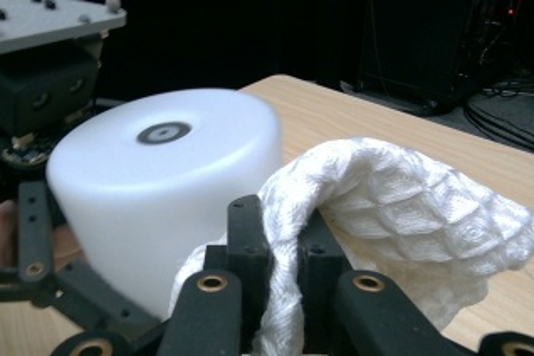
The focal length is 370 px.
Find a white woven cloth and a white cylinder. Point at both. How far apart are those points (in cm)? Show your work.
White woven cloth: pixel (440, 232), depth ≈ 9.7 cm
White cylinder: pixel (151, 167), depth ≈ 10.8 cm
Offset across the image ≈ 8.2 cm
Depth offset = 10.8 - 9.7 = 1.1 cm
Straight-line distance = √(offset across the image² + depth offset²) = √(8.2² + 1.1²) = 8.3 cm
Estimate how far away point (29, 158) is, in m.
0.15
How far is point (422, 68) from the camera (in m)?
1.50
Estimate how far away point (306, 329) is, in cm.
8.1
